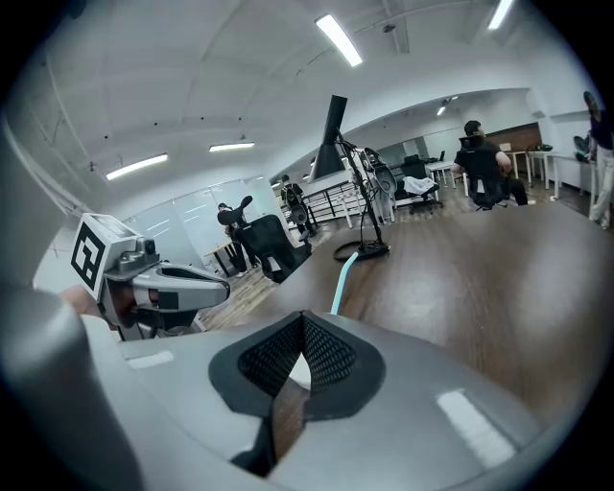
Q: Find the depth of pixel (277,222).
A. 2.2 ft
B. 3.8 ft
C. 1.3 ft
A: B
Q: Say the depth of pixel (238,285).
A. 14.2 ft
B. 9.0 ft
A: B
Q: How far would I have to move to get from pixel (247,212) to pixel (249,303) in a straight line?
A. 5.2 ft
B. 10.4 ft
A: B
